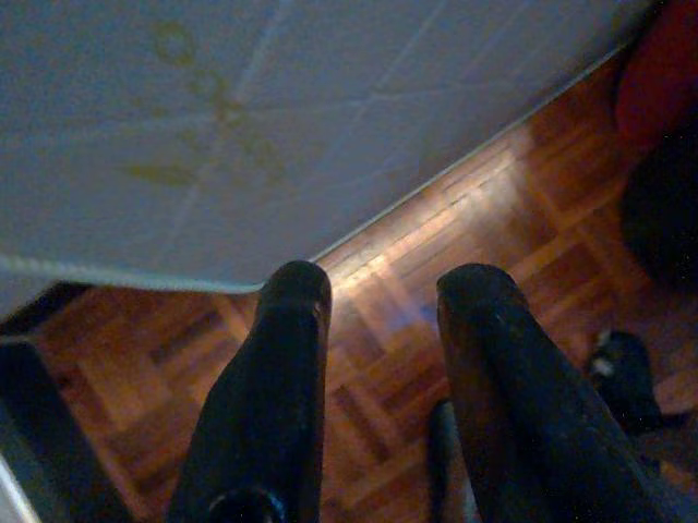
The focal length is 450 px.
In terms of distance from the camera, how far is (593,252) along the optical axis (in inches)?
25.22

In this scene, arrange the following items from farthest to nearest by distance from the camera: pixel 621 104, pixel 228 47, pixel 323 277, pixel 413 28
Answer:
1. pixel 621 104
2. pixel 413 28
3. pixel 228 47
4. pixel 323 277

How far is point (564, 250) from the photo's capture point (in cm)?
64.2

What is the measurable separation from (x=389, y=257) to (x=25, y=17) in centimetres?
55.7

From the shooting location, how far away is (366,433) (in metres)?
0.642

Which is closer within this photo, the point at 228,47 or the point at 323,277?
the point at 323,277

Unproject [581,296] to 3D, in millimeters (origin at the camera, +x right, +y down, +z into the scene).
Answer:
(330, 53, 638)

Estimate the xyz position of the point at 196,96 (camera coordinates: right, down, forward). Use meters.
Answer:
(-0.065, -0.069, 0.187)

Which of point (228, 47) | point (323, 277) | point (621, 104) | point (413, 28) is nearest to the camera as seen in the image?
point (323, 277)

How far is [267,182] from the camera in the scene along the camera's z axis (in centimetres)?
29.8

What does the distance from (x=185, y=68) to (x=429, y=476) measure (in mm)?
623

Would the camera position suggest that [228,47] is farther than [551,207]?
No

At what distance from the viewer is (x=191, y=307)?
26.17 inches

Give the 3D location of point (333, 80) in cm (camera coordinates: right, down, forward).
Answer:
(-1.0, -9.7, 23.8)

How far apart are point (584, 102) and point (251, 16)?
0.626 metres

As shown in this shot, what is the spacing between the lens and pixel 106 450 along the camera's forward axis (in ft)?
2.184

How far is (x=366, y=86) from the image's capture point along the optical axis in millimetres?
265

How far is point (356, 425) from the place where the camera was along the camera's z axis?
643mm

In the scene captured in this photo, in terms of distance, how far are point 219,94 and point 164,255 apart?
14.7 cm

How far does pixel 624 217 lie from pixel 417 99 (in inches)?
18.37

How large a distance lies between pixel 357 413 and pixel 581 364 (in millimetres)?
330

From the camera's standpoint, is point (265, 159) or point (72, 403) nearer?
point (265, 159)

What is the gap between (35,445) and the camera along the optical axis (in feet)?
1.952
